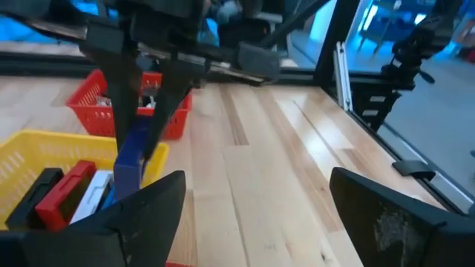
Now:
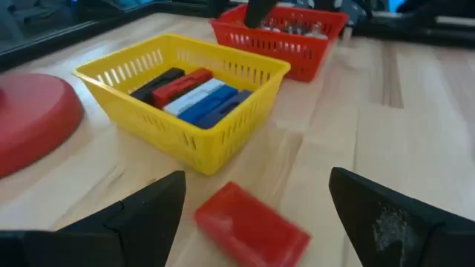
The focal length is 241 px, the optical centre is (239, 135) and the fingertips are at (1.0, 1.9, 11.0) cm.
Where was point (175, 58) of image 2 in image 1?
[41, 154]
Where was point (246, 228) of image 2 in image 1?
out of view
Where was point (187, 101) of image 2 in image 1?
[90, 205]
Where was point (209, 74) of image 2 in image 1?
[93, 165]
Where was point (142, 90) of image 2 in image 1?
[18, 212]
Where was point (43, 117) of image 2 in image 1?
out of view
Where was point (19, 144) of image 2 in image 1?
out of view
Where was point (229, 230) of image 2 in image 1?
out of view
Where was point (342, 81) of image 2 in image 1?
[203, 130]
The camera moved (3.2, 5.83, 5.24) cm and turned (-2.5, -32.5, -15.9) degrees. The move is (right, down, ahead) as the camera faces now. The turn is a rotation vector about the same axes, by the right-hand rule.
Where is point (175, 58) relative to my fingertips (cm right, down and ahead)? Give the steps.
Match in image 1: (41, 154)
Lens distortion: small
Corrected for the turn = (41, 154) rotated by (2.5, 32.5, 15.9) degrees = (211, 114)
Disparity in y = 114 - 58 = 56 px
Pixels from centre = 114 - 135 = -21 px
Depth = (focal length * move down - pixels from centre * move ahead) / disparity = (241 * 5.83 - (-21) * 5.24) / 56 = (1405.03 - (-110.04)) / 56 = 1515.07 / 56 = 27.1 cm
Right of the camera = (x - centre x) * depth / focal length = (175 - 239) * 27.1 / 241 = -7.2 cm
Down from the camera = (y - centre y) * depth / focal length = (58 - 135) * 27.1 / 241 = -8.7 cm
From the fingertips = (right, down, depth) - fingertips = (-7.2, -8.7, 27.1) - (1.0, 1.9, 11.0) = (-8.2, -10.6, 16.1) cm
Between the fingers? no
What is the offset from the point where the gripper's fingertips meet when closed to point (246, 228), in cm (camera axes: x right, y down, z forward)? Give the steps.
Match in image 1: out of view, so can't triangulate
Depth by eye ~ 13.8 cm
Right of the camera = (x - centre x) * depth / focal length = (246 - 239) * 13.8 / 241 = 0.4 cm
Down from the camera = (y - centre y) * depth / focal length = (228 - 135) * 13.8 / 241 = 5.3 cm
From the fingertips = (right, down, depth) - fingertips = (0.4, 5.3, 13.8) - (1.0, 1.9, 11.0) = (-0.6, 3.4, 2.8) cm
Between the fingers? no
